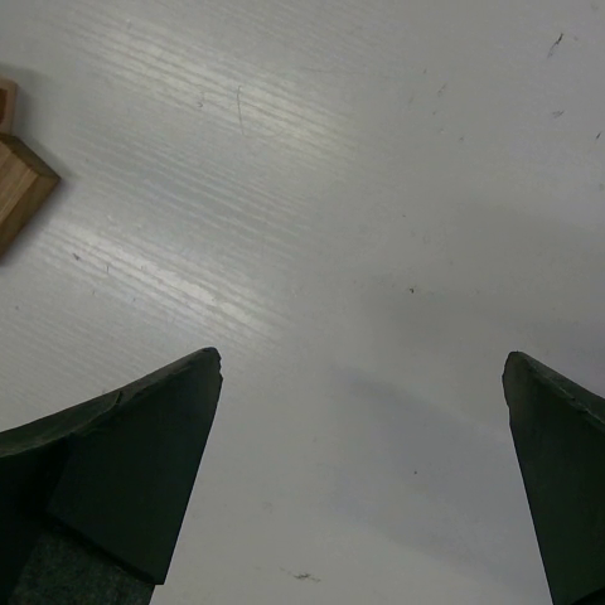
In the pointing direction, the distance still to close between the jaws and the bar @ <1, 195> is ninety-seven millimetres.
